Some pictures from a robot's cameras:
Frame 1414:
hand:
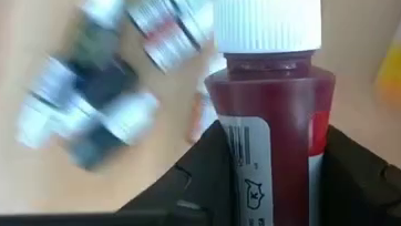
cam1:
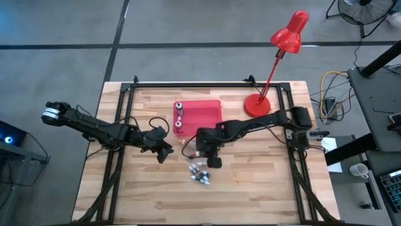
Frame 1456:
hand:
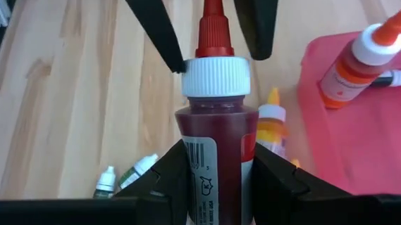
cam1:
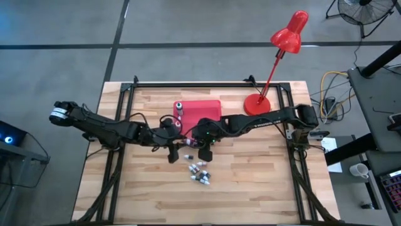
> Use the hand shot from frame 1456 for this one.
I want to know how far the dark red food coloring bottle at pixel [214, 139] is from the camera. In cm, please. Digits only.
7.8
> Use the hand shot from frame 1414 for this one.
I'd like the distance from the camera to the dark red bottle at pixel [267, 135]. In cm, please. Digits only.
7.8
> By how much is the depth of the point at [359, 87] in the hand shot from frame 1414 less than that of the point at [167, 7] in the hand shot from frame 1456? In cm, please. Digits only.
16.6
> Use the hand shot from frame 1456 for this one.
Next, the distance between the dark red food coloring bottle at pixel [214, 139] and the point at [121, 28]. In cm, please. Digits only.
30.5
